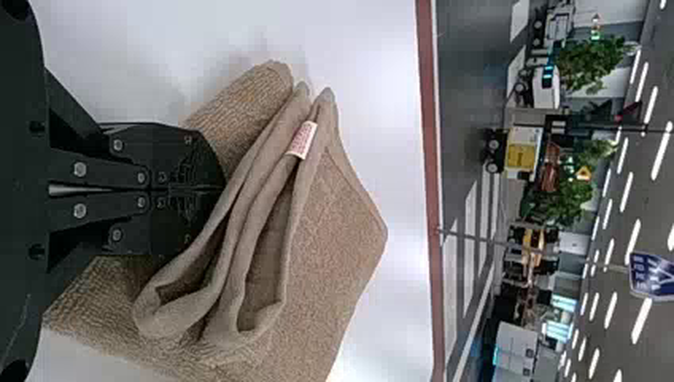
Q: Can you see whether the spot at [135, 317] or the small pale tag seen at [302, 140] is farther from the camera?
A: small pale tag seen at [302, 140]
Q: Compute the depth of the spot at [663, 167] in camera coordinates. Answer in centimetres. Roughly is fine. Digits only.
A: 572
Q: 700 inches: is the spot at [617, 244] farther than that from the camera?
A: Nope.
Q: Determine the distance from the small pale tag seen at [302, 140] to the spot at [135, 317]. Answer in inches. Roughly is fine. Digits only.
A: 5
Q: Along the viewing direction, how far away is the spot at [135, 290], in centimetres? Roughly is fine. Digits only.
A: 19
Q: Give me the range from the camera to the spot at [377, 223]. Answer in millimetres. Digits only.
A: 354
